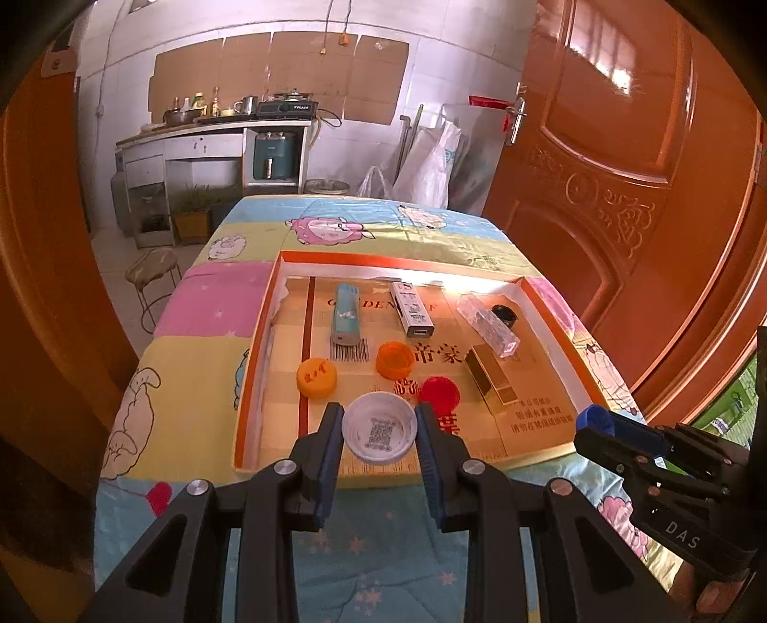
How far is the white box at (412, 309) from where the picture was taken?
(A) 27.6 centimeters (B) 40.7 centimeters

(A)

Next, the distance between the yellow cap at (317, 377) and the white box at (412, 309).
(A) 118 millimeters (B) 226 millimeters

(A)

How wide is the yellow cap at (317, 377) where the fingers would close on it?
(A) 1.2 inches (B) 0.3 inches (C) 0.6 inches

(A)

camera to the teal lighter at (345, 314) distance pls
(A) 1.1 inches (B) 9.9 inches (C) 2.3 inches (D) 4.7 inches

(B)

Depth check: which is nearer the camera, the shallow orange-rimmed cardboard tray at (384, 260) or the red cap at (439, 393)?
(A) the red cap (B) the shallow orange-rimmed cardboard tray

(A)

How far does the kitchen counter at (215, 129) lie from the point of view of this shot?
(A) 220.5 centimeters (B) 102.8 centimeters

(B)

